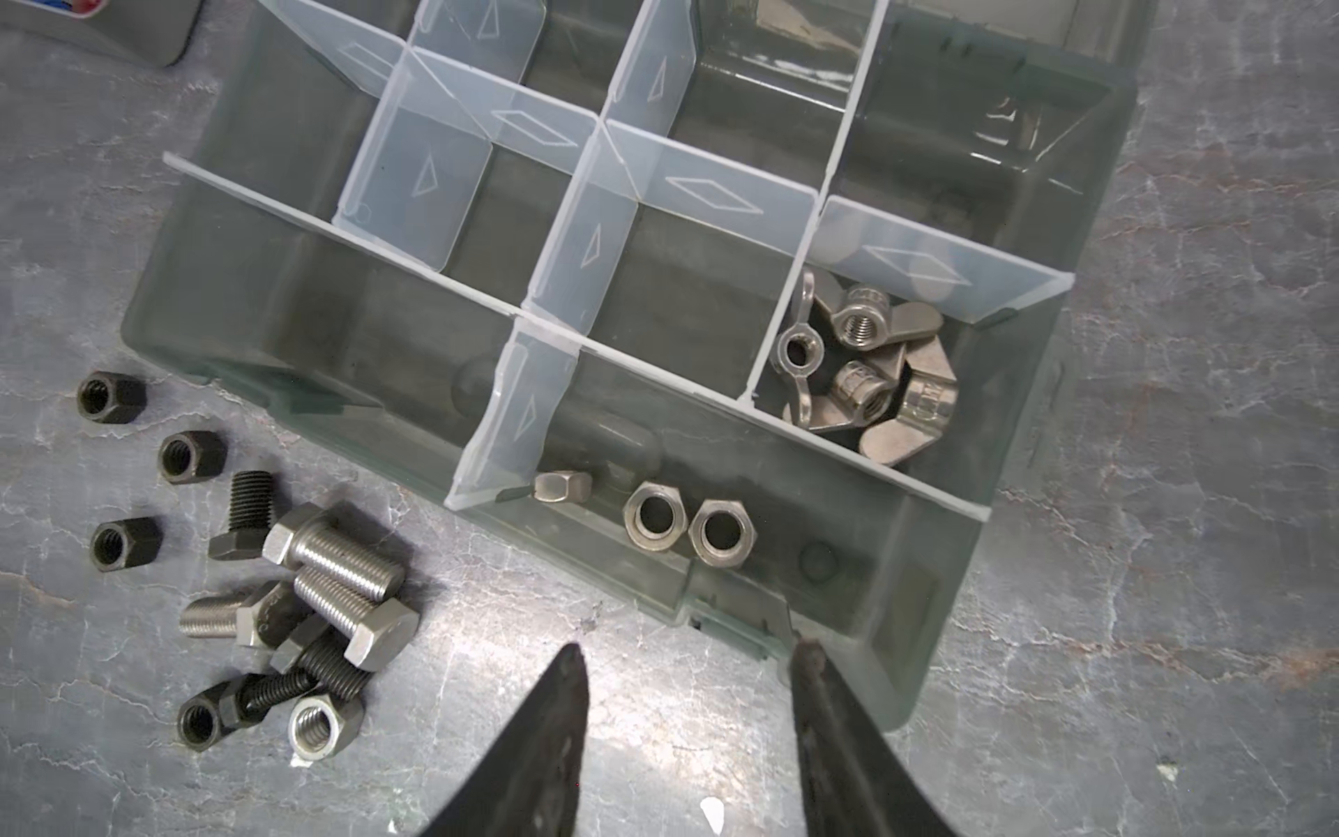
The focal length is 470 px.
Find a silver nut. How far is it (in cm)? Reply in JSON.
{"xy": [722, 533], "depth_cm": 18.2}
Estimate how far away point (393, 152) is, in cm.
16.5
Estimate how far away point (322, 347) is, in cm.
21.6
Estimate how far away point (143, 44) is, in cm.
22.6
